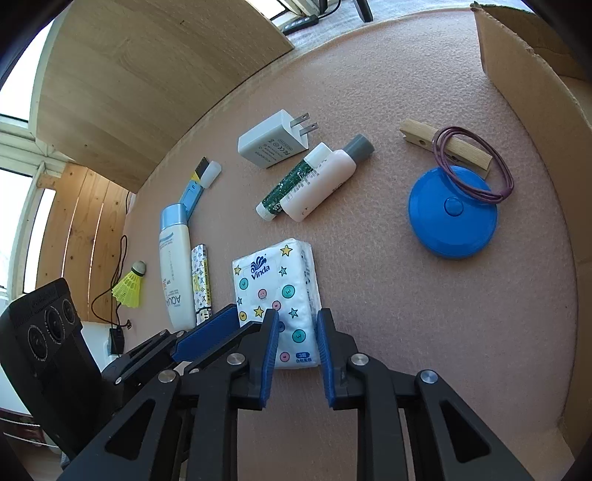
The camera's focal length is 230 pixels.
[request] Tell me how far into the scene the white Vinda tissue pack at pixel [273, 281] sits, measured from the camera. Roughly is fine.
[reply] 13 cm
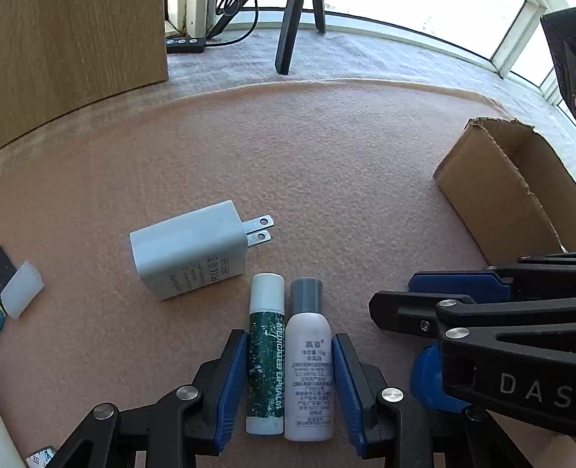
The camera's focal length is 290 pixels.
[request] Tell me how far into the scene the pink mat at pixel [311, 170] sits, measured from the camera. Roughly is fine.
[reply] 19 cm
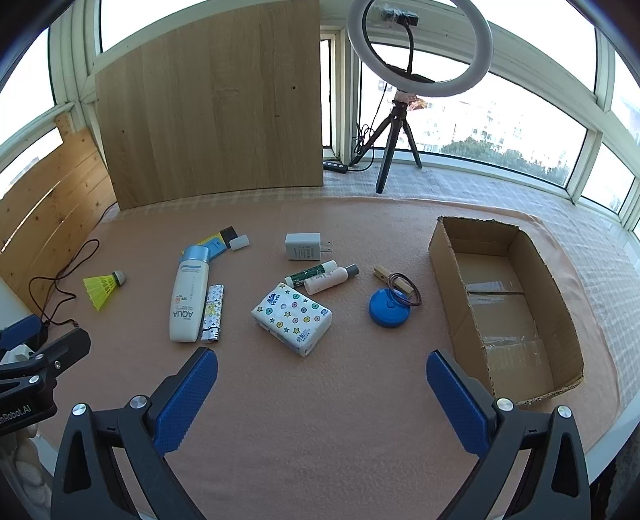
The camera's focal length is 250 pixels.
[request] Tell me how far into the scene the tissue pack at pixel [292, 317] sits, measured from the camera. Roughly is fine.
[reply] 26 cm
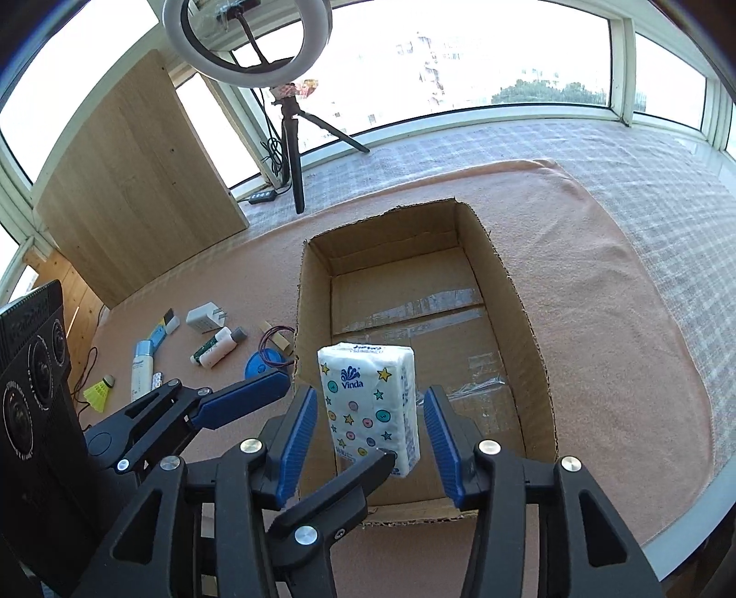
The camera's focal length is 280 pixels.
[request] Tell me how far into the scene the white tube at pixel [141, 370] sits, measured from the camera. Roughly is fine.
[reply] 33 cm
